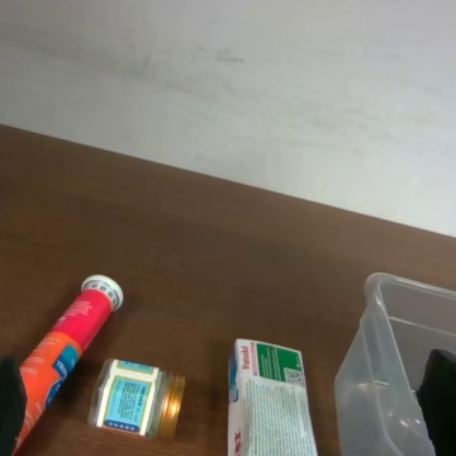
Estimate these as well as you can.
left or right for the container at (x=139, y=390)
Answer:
Left.
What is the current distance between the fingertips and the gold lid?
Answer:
163 millimetres.
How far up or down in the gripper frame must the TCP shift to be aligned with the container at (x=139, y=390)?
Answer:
Down 118 millimetres.
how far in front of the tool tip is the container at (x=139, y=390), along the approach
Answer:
102 millimetres.
